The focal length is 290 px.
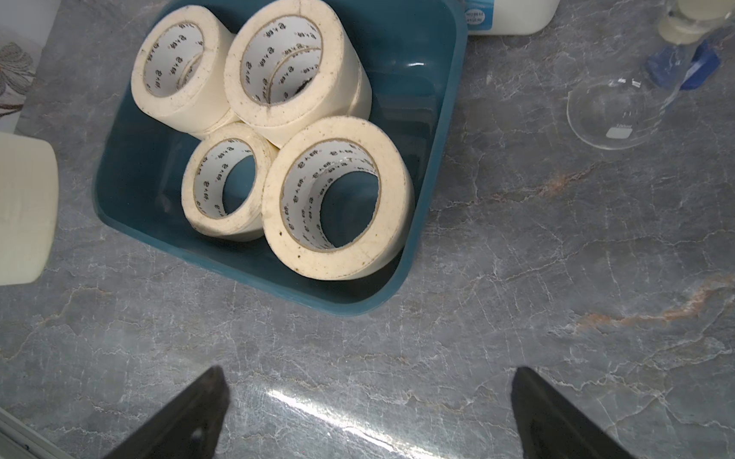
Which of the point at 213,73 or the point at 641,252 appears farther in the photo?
the point at 213,73

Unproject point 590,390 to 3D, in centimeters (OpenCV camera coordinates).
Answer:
(15.6, 10.5, 20.8)

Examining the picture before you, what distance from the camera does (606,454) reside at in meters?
0.066

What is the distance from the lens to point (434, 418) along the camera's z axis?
236 millimetres

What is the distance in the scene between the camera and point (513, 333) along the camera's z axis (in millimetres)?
228

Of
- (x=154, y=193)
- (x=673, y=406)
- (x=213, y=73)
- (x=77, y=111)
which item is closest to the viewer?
(x=673, y=406)

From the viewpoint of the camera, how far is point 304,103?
229mm

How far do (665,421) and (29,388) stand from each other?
2.254 ft

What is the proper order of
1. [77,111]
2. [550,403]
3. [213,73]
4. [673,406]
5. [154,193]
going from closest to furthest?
[550,403] < [673,406] < [213,73] < [154,193] < [77,111]

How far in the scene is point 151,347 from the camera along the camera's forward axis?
0.341m

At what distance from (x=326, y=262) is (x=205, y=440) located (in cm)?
12.1

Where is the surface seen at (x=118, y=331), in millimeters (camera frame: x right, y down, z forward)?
(-309, 117, 361)

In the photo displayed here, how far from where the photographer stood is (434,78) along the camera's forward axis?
27.7 cm

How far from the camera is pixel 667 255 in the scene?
0.675ft

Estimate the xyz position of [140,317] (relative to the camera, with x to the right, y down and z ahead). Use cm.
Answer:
(-27.6, 9.9, 35.3)

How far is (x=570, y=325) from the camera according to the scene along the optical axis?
0.714 feet

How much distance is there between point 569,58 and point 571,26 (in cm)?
2.9

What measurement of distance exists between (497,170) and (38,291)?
63.3 centimetres

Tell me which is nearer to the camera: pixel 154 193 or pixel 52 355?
pixel 154 193

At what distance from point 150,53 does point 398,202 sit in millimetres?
319

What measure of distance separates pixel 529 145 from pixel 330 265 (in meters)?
0.190

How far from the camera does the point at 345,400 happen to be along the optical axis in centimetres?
26.0

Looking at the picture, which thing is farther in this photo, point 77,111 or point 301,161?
point 77,111
